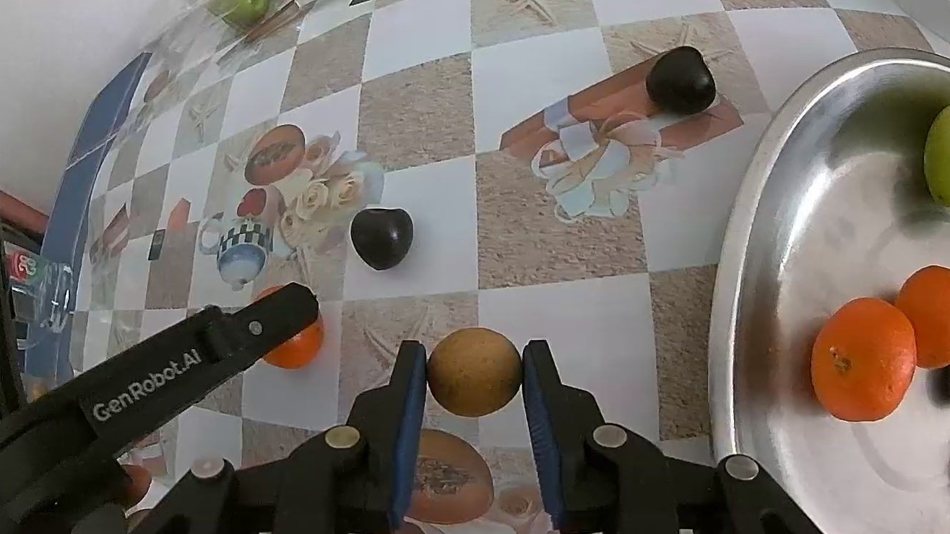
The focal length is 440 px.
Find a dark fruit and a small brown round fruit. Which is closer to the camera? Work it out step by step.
Dark fruit: pixel (681, 84), depth: about 15.0 cm
Small brown round fruit: pixel (472, 368), depth: about 10.7 cm
Depths: 10.7 < 15.0
Closer to the camera: small brown round fruit
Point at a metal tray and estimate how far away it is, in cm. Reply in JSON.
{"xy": [834, 214], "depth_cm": 12.8}
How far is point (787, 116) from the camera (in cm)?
11.7
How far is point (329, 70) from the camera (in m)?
0.254
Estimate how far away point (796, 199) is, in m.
0.129
